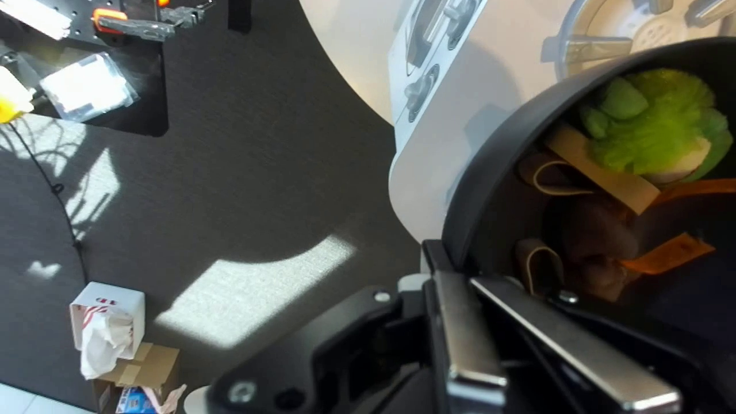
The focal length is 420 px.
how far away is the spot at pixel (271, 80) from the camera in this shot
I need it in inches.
62.0
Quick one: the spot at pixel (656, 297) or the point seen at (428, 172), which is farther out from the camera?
point seen at (428, 172)
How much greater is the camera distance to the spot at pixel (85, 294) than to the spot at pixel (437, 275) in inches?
79.6
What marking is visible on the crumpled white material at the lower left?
Red stripes
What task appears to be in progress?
Handling a container of assorted items
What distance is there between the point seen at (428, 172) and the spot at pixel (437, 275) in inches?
10.3
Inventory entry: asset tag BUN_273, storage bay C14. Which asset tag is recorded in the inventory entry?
BUN_273
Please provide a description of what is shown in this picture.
A gripper is positioned at the rim of a black round container holding a fuzzy green object and other items, beside a white unit with knobs, above a dark grey floor with patches of sunlight and some boxes.
